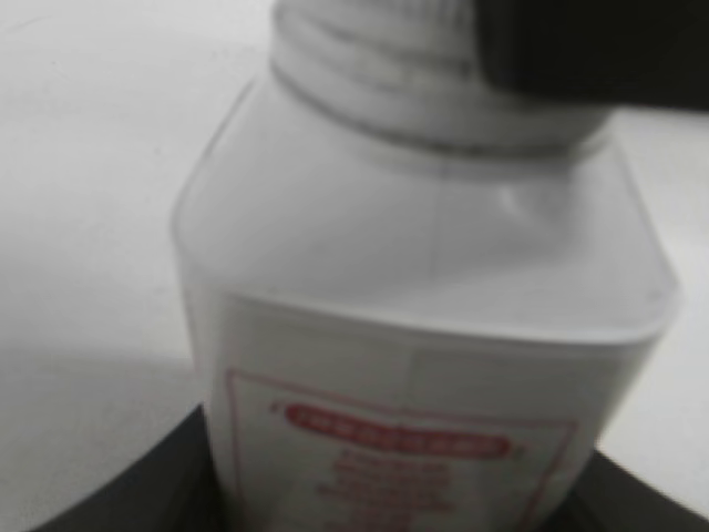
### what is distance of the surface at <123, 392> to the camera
Roughly 151 millimetres from the viewpoint.

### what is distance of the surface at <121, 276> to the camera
Roughly 176 millimetres from the viewpoint.

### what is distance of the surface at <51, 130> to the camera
Roughly 211 millimetres from the viewpoint.

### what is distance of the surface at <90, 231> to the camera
Roughly 185 millimetres from the viewpoint.

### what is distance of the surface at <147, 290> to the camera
Roughly 174 millimetres from the viewpoint.

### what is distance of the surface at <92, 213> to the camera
Roughly 190 millimetres from the viewpoint.

